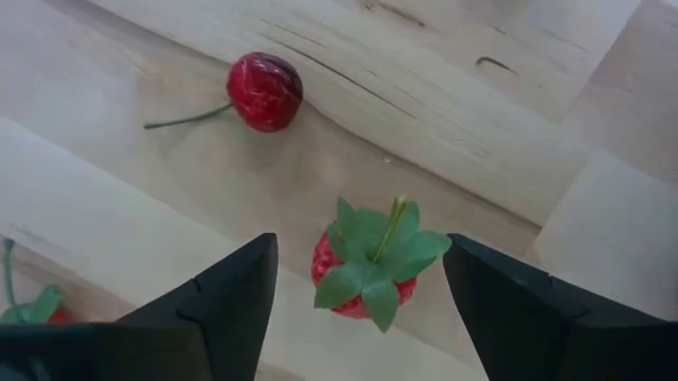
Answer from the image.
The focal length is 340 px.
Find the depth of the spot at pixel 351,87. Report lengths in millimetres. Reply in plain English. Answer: The camera is separated from the spot at pixel 351,87 by 115 millimetres.
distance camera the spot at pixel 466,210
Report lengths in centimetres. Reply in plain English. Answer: The spot at pixel 466,210 has a depth from the camera of 11.8 centimetres.
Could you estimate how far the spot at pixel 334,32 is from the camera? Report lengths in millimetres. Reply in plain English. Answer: The spot at pixel 334,32 appears at a camera distance of 112 millimetres.
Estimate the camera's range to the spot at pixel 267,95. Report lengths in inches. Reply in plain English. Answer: The spot at pixel 267,95 is at a depth of 4.0 inches.
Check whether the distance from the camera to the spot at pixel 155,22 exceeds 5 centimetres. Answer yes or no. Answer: yes
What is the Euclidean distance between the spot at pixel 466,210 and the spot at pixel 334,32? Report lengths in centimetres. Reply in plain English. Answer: The spot at pixel 466,210 and the spot at pixel 334,32 are 7.4 centimetres apart.
